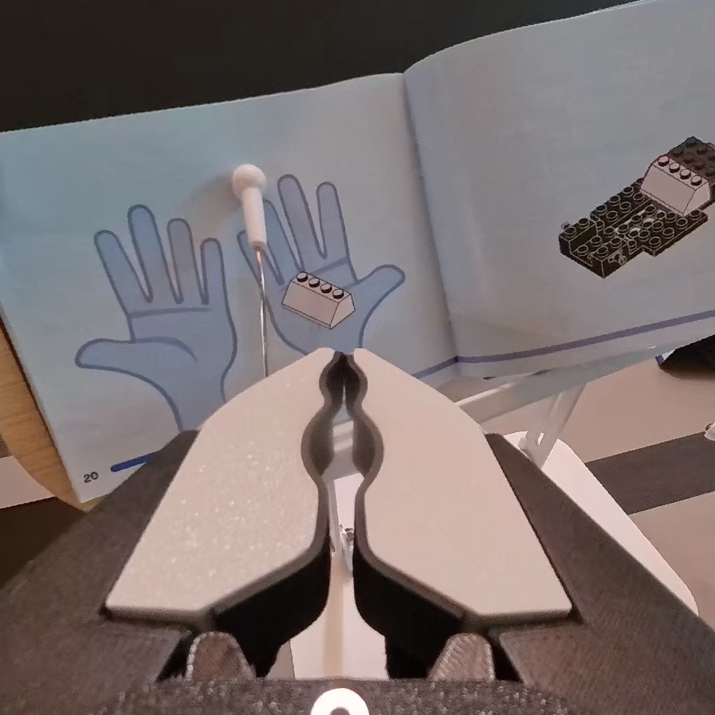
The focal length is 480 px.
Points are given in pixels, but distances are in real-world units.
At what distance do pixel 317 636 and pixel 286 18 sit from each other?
0.940 feet

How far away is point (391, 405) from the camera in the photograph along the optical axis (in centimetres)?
10.2

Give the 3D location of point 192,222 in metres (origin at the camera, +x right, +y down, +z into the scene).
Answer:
(-0.050, -0.039, 0.146)

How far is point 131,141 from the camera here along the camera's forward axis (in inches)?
5.48

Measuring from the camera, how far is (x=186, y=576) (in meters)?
0.065

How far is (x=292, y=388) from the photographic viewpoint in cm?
10.7

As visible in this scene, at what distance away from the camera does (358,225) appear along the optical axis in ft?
0.526

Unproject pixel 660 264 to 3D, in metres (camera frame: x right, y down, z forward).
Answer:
(0.099, -0.029, 0.162)

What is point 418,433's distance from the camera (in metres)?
0.095

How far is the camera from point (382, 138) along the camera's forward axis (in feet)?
0.525

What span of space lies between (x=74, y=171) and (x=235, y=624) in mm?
130

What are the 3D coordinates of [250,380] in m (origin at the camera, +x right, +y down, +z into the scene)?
(-0.035, 0.008, 0.156)

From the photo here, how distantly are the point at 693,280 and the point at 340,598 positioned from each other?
24.4 centimetres

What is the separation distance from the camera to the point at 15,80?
0.130 meters

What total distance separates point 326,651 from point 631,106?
283 millimetres

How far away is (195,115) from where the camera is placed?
14.3 cm
